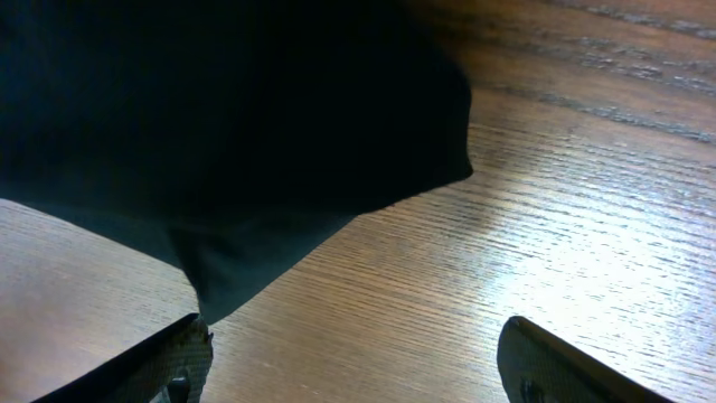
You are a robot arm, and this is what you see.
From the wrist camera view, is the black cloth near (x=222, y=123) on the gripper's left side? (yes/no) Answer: yes
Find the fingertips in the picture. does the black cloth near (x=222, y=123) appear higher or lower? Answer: higher
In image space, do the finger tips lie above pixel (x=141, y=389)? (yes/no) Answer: yes
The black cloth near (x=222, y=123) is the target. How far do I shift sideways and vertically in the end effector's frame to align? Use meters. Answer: 0.042 to the left, then 0.046 up
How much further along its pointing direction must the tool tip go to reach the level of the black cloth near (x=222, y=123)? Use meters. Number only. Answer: 0.042
